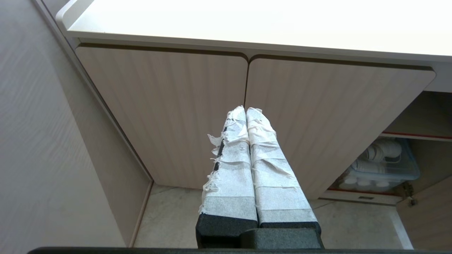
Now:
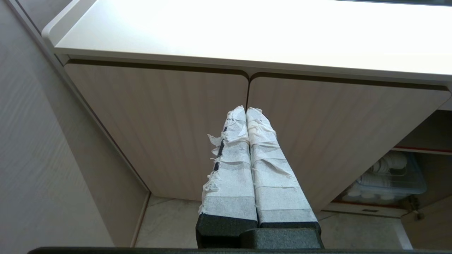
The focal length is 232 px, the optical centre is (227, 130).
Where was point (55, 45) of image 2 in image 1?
[68, 28]
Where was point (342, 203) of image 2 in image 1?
[338, 191]
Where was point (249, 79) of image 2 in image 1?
[248, 61]
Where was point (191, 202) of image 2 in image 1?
[193, 190]
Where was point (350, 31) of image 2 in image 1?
[343, 17]
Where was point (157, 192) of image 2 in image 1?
[159, 181]
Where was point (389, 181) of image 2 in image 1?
[384, 167]
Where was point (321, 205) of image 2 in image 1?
[318, 193]
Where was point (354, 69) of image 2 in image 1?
[346, 50]
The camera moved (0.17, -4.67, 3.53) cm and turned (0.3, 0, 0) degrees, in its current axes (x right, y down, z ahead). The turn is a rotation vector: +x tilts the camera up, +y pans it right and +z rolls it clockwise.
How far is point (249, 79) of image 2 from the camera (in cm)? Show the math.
Same point in image 1: (248, 61)
Lens distortion: small
Corrected for the turn = (248, 61) rotated by (-0.3, 0, 0) degrees = (248, 62)
Shift in y = 62 − 79 = -17 px
Pixels from centre = 62 − 130 = -68 px
Depth = (focal length × move down − pixels from centre × move ahead) / shift = (232 × (-4.67) − (-68) × 3.53) / (-17) = (-1083.44 − (-240.04)) / (-17) = -843.4 / (-17) = 49.6 cm
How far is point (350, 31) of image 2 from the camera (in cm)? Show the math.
Same point in image 1: (343, 17)
Lens distortion: small
Corrected for the turn = (343, 17) rotated by (-0.3, 0, 0) degrees = (343, 18)
Shift in y = 18 − 31 = -13 px
Pixels from centre = 18 − 130 = -112 px
Depth = (focal length × move down − pixels from centre × move ahead) / shift = (232 × (-4.67) − (-112) × 3.53) / (-13) = (-1083.44 − (-395.36)) / (-13) = -688.08 / (-13) = 52.9 cm
